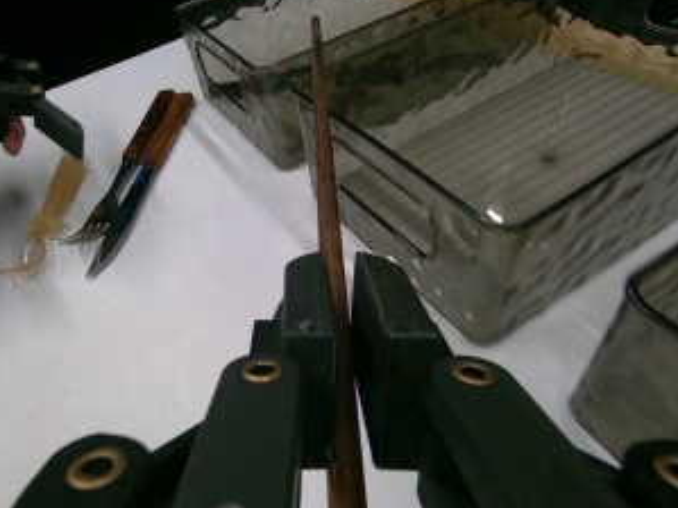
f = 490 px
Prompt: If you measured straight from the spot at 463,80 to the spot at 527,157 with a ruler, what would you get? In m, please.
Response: 0.070 m

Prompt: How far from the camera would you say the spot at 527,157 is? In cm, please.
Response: 32.0 cm

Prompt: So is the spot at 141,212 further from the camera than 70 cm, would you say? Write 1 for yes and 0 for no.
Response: 0

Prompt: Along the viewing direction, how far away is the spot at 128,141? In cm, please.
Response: 39.5 cm

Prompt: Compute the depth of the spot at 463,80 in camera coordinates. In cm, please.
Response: 34.3 cm

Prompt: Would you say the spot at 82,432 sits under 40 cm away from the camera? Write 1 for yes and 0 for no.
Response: 1

